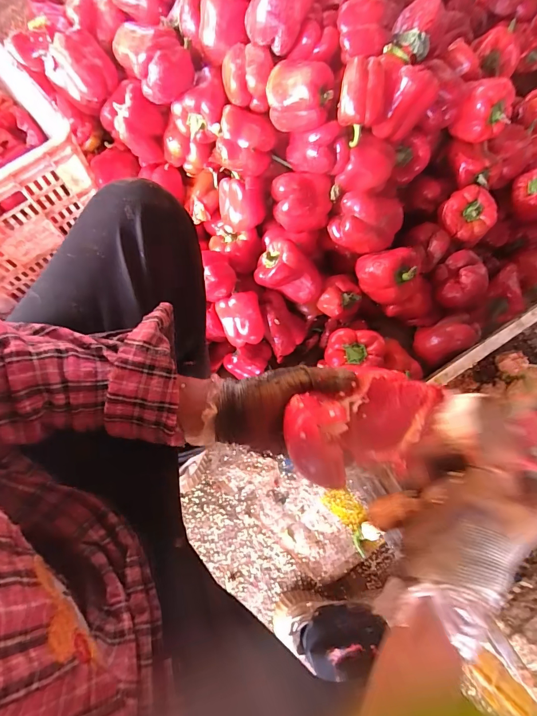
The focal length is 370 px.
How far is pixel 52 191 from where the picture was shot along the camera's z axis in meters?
0.66

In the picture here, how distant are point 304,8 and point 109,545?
73.0 centimetres

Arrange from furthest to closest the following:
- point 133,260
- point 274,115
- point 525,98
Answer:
1. point 525,98
2. point 274,115
3. point 133,260

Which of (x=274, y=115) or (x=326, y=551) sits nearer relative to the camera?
(x=274, y=115)

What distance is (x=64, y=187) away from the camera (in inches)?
26.28

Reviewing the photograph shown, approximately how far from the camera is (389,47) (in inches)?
21.07

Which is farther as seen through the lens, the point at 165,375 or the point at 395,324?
the point at 395,324

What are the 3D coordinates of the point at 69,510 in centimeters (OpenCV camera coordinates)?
(-16.6, 12.7, 30.8)

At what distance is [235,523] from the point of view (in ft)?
2.32

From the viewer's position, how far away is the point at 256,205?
654 mm

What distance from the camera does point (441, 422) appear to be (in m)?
0.28

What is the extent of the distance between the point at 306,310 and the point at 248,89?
0.38 m

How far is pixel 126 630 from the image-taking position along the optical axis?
0.27 m

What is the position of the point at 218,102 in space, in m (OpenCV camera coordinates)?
(-0.082, -0.420, 0.606)

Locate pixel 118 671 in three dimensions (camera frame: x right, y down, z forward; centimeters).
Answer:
(-10.3, 21.5, 25.3)

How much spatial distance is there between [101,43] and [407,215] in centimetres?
64.3

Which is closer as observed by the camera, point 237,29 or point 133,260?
point 133,260

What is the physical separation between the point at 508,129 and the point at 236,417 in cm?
80.6

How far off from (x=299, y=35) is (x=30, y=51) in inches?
19.08

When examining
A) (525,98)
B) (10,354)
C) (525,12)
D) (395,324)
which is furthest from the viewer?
(525,12)

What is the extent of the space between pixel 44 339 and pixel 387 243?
54.5cm

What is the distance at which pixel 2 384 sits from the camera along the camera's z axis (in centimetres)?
27.6

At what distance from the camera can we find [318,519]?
70.2 cm
